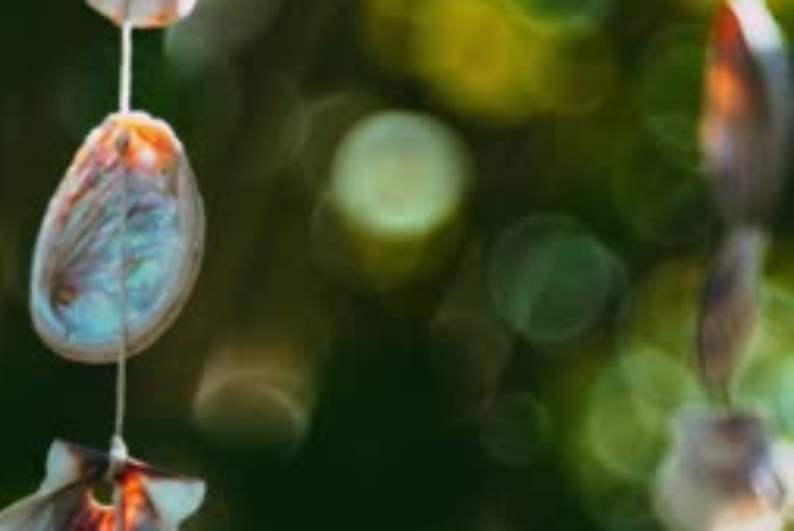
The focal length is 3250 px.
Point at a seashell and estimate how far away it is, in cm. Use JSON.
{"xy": [92, 249], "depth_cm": 63.7}
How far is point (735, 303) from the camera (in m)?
0.653
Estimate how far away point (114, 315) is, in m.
0.636
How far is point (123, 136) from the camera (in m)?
0.632
